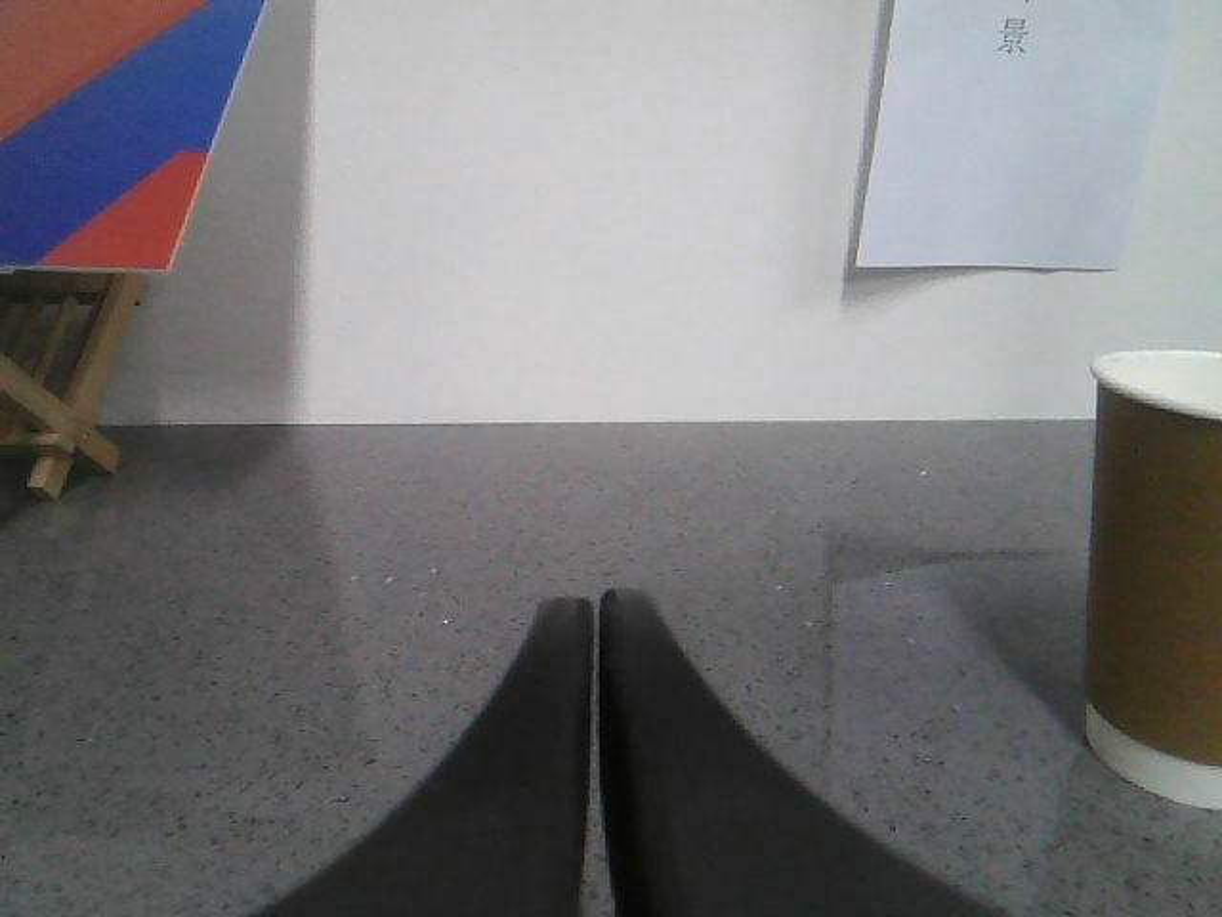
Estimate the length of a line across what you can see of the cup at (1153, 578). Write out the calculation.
True size ≈ 14.7 cm
Endpoints: (1153, 350), (1153, 793)
Apparent size = 793 − 350 = 443 px
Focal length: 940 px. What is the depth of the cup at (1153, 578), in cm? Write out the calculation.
Depth = focal length × true size / apparent size = 940 × 14.7 / 443 = 31.2 cm
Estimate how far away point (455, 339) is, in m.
0.70
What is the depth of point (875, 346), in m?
0.69
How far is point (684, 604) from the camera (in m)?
0.42
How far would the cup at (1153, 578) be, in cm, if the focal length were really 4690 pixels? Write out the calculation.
Depth = focal length × true size / apparent size = 4690 × 14.7 / 443 = 155.6 cm
